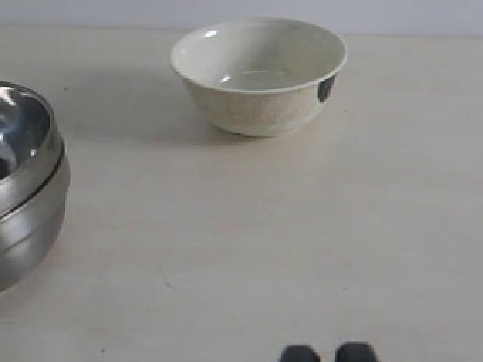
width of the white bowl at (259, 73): 10.7cm
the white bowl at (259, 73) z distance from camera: 56.1cm
